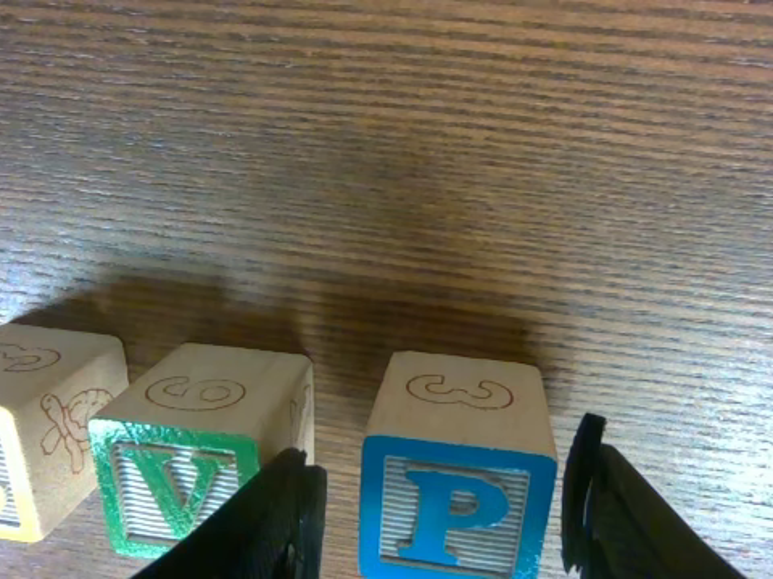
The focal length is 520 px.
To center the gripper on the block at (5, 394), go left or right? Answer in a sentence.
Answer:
The answer is left.
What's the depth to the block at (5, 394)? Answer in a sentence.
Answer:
That's 9.1 cm.
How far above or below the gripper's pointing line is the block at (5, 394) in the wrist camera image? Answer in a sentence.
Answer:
Shift 1.6 cm up to line up.
